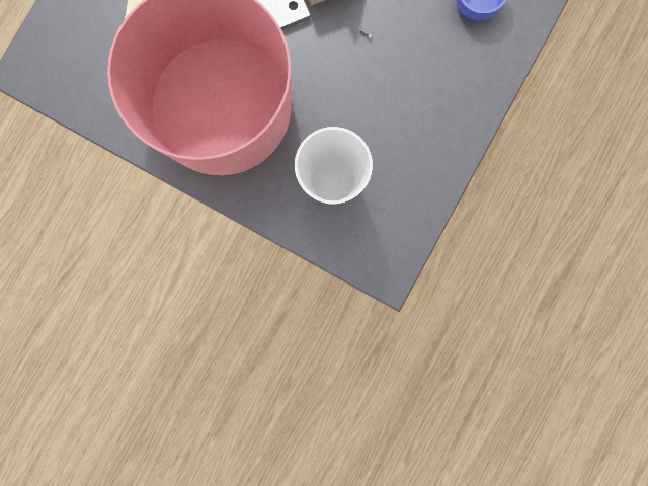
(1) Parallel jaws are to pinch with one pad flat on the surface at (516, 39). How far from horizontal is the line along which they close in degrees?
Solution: 90 degrees
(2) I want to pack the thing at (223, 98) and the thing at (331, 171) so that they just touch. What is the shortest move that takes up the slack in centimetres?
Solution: 3.5 cm
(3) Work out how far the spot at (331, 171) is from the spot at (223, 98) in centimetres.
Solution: 17.4 cm
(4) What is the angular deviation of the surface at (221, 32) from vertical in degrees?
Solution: 3 degrees
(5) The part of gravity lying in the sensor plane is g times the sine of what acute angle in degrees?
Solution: 4 degrees
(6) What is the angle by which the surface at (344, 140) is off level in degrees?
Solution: 83 degrees
